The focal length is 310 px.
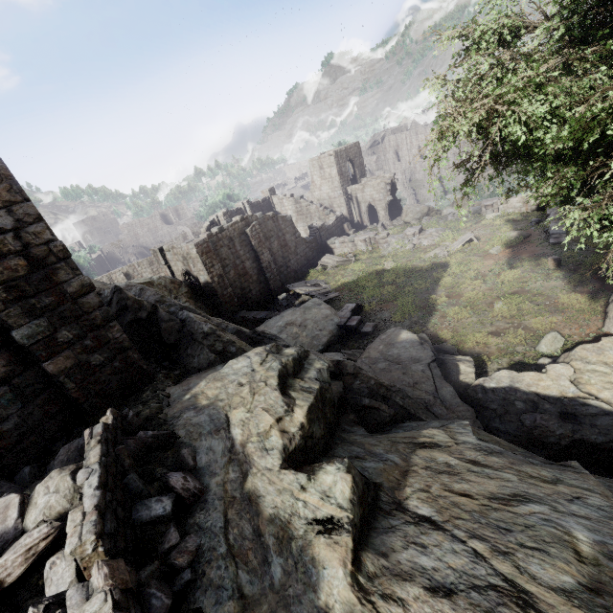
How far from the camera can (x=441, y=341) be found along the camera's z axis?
46.0 feet

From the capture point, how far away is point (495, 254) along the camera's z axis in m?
19.6

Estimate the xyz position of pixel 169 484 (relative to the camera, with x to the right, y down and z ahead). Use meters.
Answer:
(-1.70, 2.19, 3.78)

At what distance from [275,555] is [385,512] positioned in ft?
4.15

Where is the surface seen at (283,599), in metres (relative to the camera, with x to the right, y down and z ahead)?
(-0.21, 2.60, 2.73)

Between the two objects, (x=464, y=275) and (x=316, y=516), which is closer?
(x=316, y=516)

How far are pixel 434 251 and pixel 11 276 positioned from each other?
76.5 ft

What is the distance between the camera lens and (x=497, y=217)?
81.1 feet

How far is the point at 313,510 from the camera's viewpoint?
326 cm

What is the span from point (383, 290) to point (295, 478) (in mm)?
18295

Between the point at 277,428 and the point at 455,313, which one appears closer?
the point at 277,428

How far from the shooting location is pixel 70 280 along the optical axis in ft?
17.6

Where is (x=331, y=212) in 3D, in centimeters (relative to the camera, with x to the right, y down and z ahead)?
(302, -1122, 3644)

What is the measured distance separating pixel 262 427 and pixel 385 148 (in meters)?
81.5

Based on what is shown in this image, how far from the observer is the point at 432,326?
15383 mm

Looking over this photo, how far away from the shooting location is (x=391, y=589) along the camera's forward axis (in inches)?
98.1

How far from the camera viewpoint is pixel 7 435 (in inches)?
194

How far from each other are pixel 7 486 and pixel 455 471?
19.4 feet

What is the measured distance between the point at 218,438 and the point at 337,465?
1873 mm

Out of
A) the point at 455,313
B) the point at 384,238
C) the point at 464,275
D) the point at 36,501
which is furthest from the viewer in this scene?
the point at 384,238

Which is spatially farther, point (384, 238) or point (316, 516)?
point (384, 238)

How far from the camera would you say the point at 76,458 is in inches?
181

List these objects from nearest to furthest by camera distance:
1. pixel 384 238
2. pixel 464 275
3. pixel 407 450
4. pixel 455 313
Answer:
pixel 407 450, pixel 455 313, pixel 464 275, pixel 384 238
